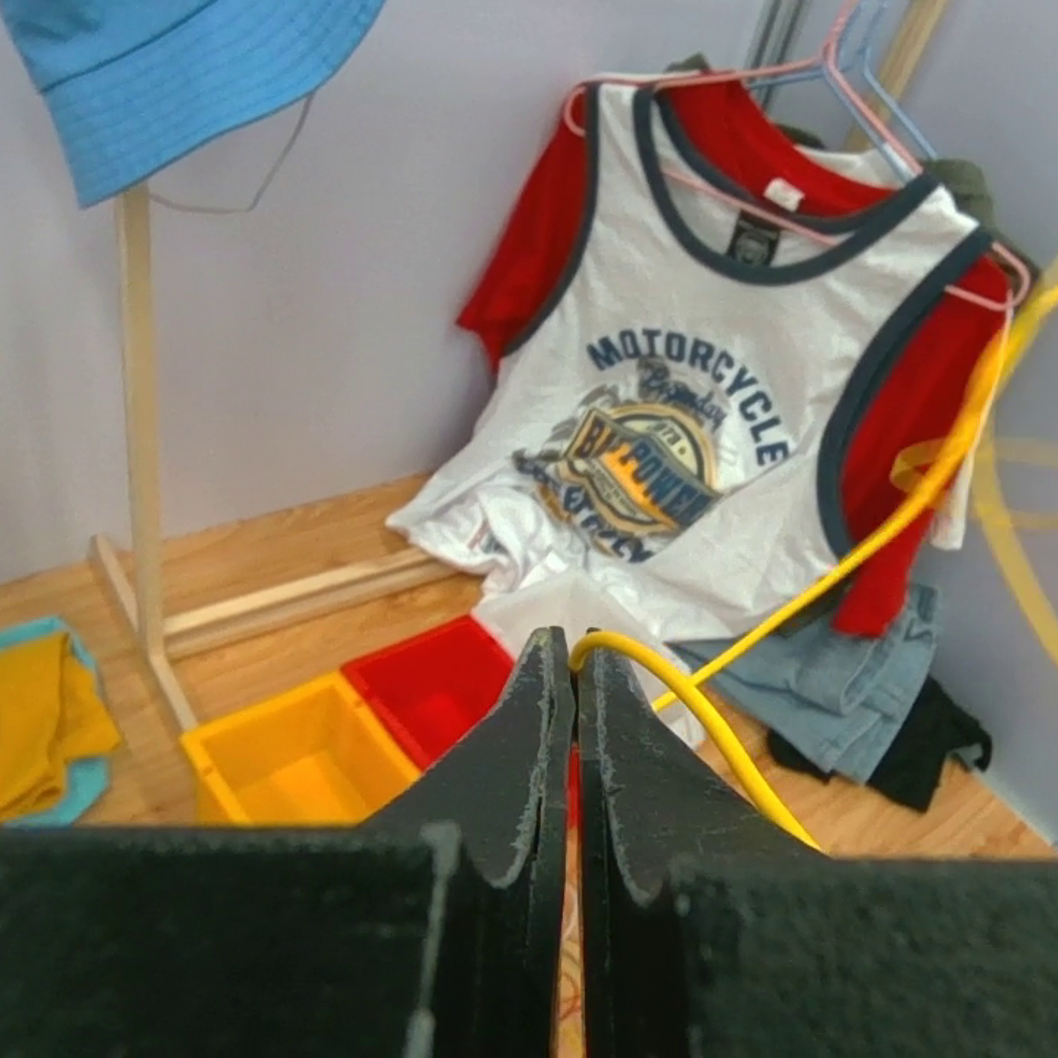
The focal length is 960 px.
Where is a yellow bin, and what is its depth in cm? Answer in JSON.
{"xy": [297, 761], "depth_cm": 71.1}
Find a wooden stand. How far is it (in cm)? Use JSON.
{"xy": [187, 634], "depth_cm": 75.0}
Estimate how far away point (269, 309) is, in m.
0.772
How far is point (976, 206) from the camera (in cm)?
68.8
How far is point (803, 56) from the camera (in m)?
0.897
